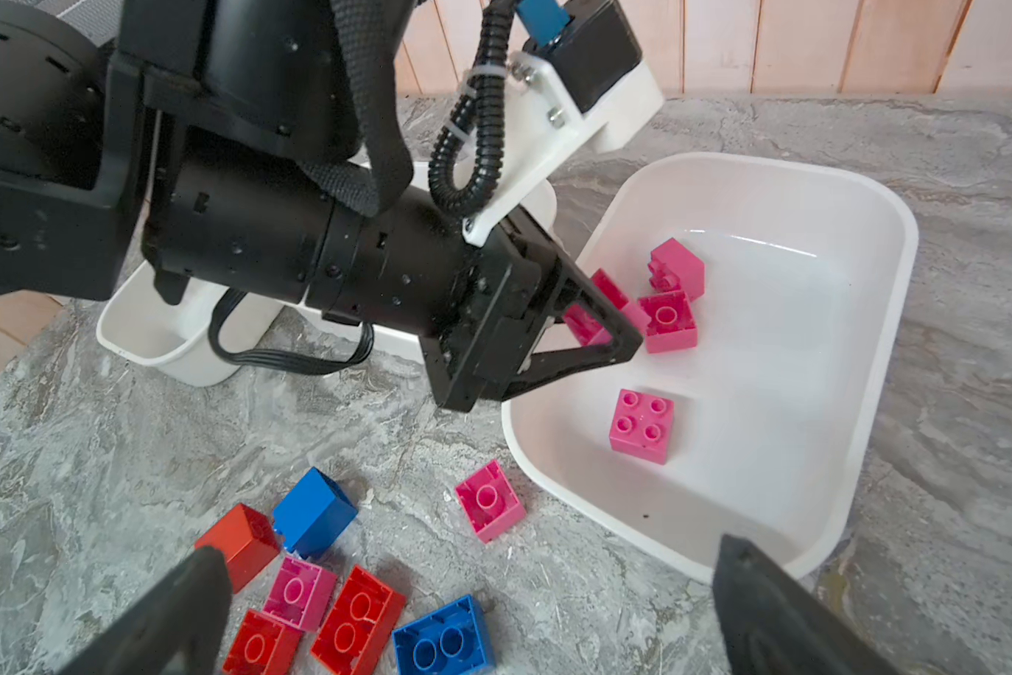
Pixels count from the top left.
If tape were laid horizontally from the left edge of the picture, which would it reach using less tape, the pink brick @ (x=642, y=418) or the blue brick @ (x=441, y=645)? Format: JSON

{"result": "the blue brick"}

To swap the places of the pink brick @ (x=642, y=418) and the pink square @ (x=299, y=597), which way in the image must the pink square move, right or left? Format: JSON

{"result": "right"}

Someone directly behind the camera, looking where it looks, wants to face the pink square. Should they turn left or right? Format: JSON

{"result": "left"}

